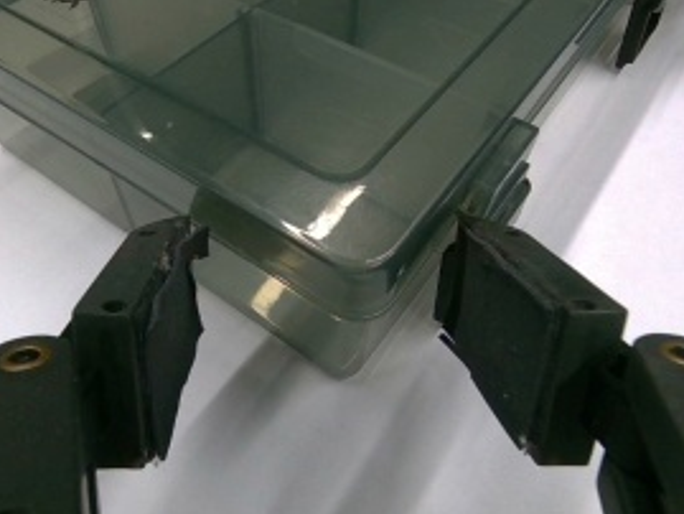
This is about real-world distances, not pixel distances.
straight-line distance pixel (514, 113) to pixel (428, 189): 0.025 m.
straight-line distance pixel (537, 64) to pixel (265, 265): 0.066 m.
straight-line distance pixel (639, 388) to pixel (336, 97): 0.066 m.
